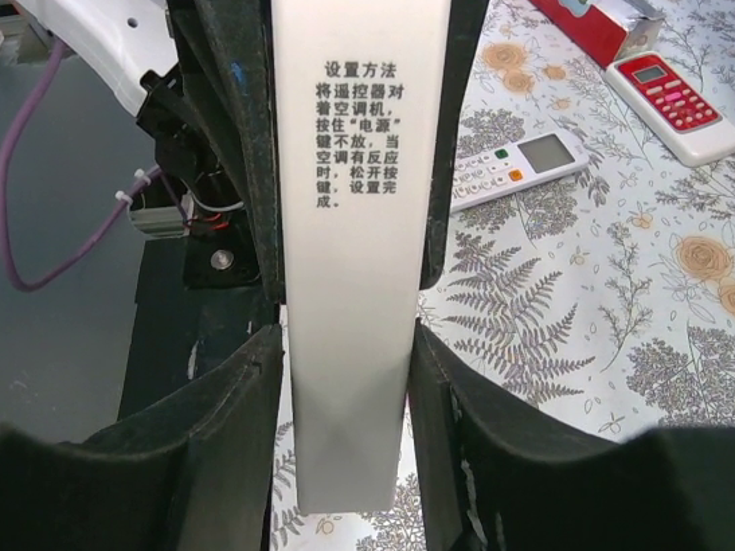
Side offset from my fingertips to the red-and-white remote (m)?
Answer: 0.29 m right.
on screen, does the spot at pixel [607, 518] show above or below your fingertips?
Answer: Below.
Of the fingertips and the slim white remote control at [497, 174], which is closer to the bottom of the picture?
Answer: The fingertips.
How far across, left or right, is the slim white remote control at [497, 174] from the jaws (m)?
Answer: 0.12 m right.
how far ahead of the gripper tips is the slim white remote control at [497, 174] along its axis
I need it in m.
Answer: Approx. 0.27 m.
